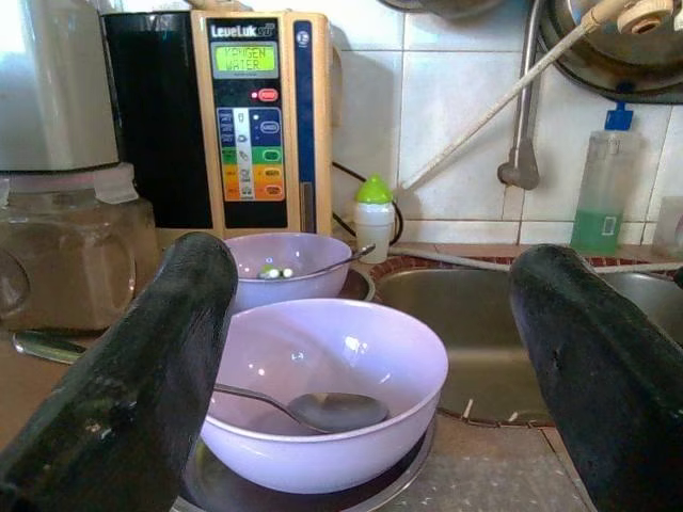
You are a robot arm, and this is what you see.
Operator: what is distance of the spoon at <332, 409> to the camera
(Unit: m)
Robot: 0.255 meters
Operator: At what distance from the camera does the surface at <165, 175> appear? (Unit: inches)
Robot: 18.3 inches
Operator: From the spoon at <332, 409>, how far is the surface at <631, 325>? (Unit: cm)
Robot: 21.0 centimeters
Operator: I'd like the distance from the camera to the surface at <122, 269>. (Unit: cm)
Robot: 38.1 centimeters
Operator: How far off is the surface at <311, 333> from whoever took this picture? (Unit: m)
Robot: 0.297 meters
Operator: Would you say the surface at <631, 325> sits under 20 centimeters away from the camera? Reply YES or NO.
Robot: YES
